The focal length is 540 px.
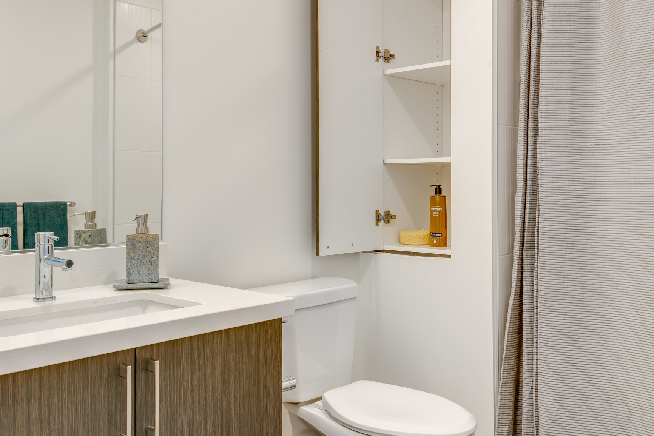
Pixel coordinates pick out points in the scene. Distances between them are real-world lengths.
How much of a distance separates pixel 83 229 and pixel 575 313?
1.30m

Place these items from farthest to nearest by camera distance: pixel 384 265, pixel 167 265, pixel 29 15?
pixel 384 265, pixel 167 265, pixel 29 15

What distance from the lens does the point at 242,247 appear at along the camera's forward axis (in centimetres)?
168

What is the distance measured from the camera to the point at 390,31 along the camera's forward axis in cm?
201

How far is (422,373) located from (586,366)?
564mm

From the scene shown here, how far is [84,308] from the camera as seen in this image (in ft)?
3.70

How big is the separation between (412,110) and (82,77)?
48.8 inches

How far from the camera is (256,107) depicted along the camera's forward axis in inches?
67.4

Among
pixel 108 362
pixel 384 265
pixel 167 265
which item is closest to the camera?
pixel 108 362

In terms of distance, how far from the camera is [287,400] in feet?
5.14

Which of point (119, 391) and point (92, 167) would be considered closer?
point (119, 391)

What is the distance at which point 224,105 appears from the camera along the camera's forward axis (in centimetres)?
162

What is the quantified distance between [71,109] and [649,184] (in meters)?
1.42

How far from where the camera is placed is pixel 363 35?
6.25ft

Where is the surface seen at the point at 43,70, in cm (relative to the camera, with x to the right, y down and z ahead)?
(-64, -33, 121)

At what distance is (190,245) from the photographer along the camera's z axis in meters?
1.53

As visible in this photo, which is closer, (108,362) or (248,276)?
(108,362)

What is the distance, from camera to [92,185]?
51.1 inches

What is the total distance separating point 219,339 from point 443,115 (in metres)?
1.57

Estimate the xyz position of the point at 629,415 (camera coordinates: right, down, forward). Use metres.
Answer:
(0.77, 0.50, 1.35)

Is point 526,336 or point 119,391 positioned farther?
point 526,336

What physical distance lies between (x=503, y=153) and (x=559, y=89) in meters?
0.25

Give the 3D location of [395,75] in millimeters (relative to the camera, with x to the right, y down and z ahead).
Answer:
(254, -531, 2005)
